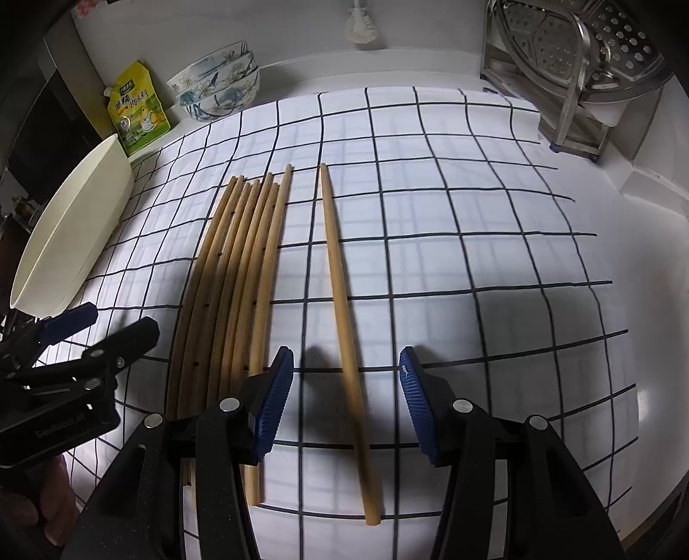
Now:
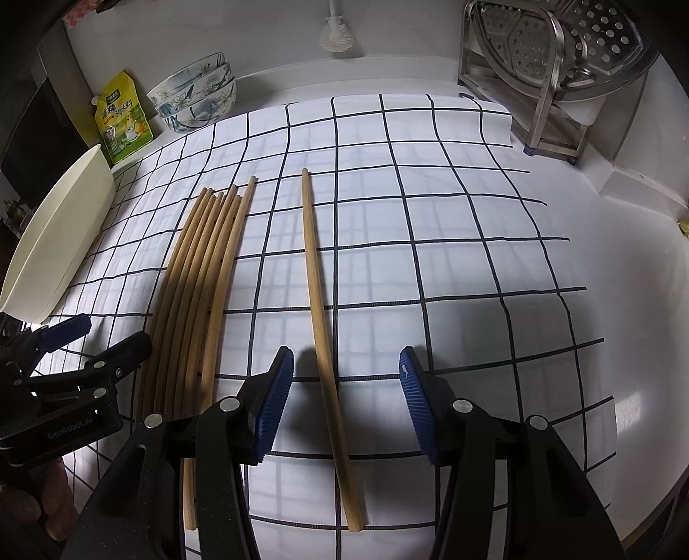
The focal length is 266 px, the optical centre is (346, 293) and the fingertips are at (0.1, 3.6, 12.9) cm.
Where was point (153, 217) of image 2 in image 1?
[180, 205]
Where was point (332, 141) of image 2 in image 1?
[368, 131]
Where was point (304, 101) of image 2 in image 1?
[335, 91]
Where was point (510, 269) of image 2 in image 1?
[548, 262]
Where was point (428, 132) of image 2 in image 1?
[462, 126]
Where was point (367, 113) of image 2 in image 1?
[401, 105]
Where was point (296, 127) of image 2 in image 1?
[329, 116]
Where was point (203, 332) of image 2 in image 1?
[249, 323]
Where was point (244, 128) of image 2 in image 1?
[274, 116]
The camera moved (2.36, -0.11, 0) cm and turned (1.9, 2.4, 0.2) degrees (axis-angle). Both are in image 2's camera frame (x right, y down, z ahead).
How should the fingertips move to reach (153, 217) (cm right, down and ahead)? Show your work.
Same point in image 1: (180, 205)
Lens distortion: too large to triangulate
Depth ≈ 20.6 cm
Right of the camera ≈ -19.3 cm
Down from the camera ≈ -7.7 cm
Offset = (right, down, depth) - fingertips = (-19.3, -7.7, 20.6) - (0.1, 3.6, 12.9) = (-19.4, -11.3, 7.7) cm
Is that point where the fingertips would close? no
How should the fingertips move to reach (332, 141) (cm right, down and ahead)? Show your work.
Same point in image 1: (368, 131)
Lens distortion: too large to triangulate
Depth ≈ 21.6 cm
Right of the camera ≈ -1.3 cm
Down from the camera ≈ -14.1 cm
Offset = (right, down, depth) - fingertips = (-1.3, -14.1, 21.6) - (0.1, 3.6, 12.9) = (-1.4, -17.7, 8.7) cm
Is that point where the fingertips would close? no
